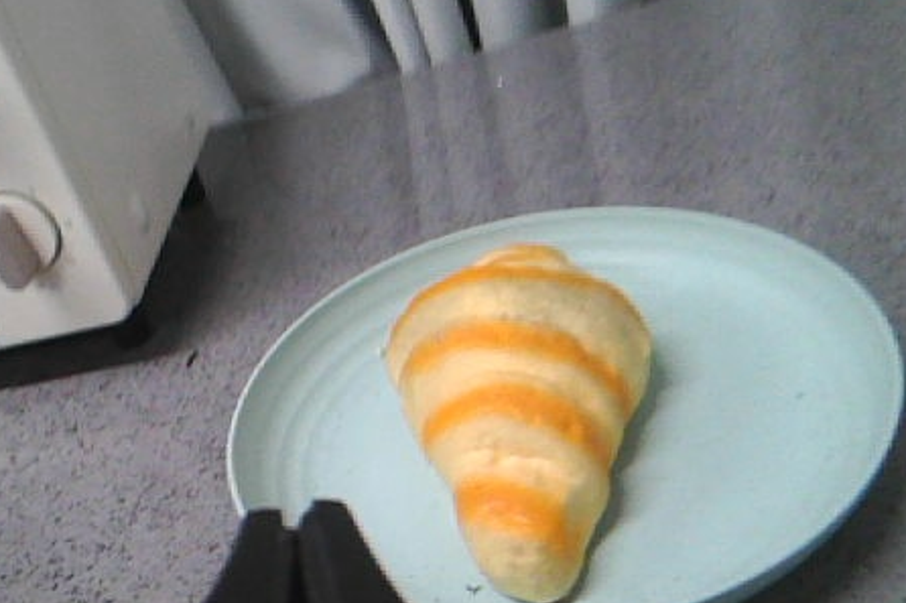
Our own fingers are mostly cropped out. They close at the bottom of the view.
L/R of the pale blue round plate @ 760,433 w.r.t. gripper: right
the golden-brown bread @ 516,360 left-right relation to gripper: right
fingers to the golden-brown bread @ 516,360 forward along the approach axis (cm): 17
the pale blue round plate @ 760,433 along-axis offset from the fingertips (cm): 16
